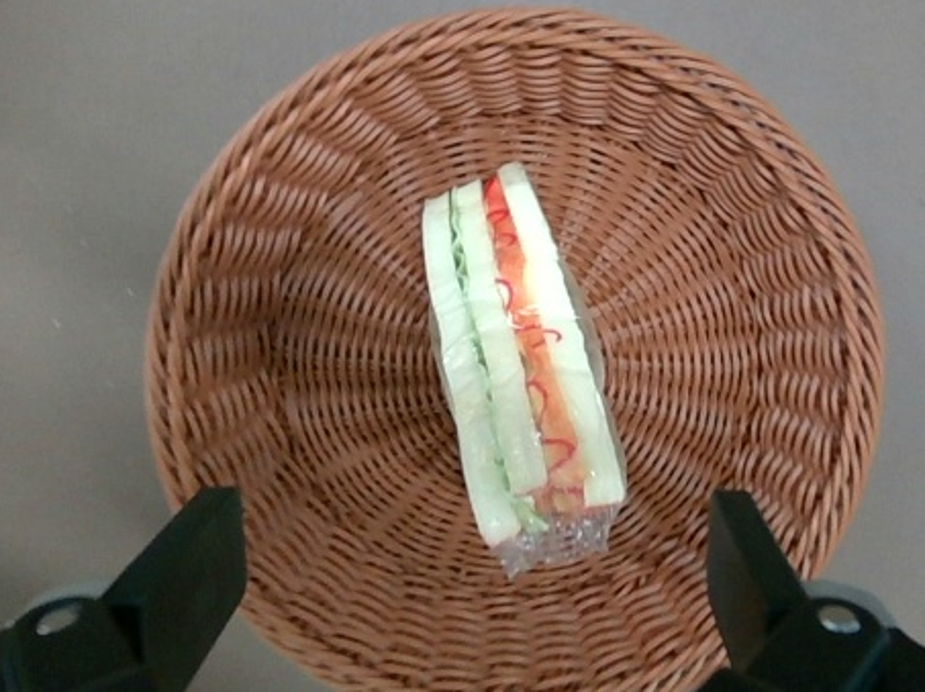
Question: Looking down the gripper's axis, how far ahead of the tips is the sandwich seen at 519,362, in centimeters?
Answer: 11cm along the approach axis.

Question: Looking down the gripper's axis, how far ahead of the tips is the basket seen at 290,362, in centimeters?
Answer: 19cm along the approach axis.

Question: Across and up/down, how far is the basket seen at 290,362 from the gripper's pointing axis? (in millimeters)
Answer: It's 98mm to the left and 29mm down.

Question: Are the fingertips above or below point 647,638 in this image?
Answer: The fingertips appear above point 647,638 in the image.

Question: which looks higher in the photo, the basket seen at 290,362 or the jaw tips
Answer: The basket seen at 290,362 is higher in the photo.

